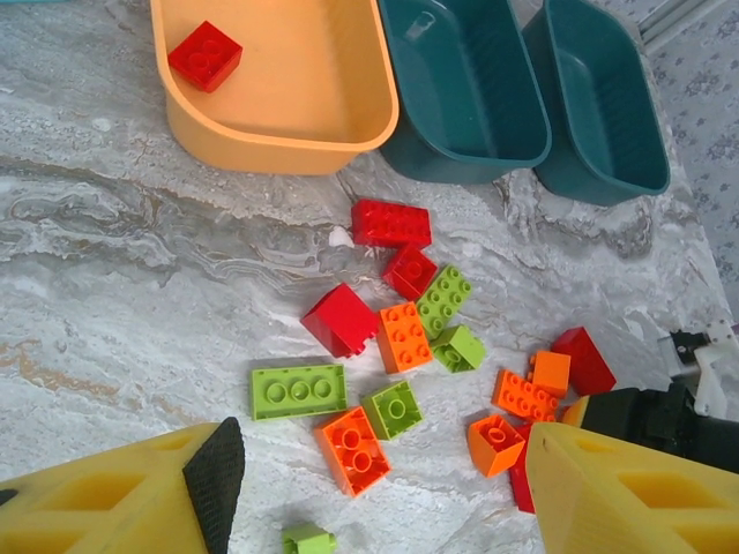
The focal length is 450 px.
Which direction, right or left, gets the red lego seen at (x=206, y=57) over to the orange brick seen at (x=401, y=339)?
Right.
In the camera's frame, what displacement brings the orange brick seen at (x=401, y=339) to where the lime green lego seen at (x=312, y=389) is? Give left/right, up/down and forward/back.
Left: 6.1 centimeters / down: 2.9 centimeters / back: 3.2 centimeters.
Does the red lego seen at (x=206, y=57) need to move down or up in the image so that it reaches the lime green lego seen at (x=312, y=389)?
Down.
